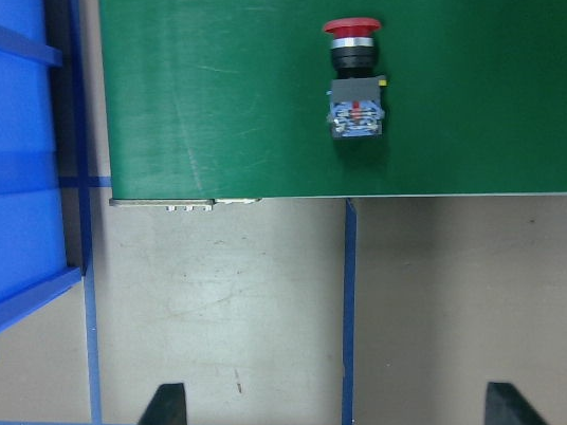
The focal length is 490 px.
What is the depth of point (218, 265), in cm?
44.7
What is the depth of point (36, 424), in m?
0.472
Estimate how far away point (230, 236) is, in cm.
44.3
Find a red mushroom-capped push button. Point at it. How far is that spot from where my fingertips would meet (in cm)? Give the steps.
Where the fingertips would meet: pixel (340, 392), depth ≈ 16.0 cm
Red mushroom-capped push button: pixel (352, 26), depth ≈ 34.0 cm
Forward = object depth − fingertip depth = 34.0 − 16.0 = 18.0 cm
Right of the fingertips ≈ 2.3 cm
Down from the fingertips ≈ -18.9 cm
Straight-line distance = √(forward² + right² + down²) = √(18.0² + 2.3² + (-18.9)²) = 26.2 cm
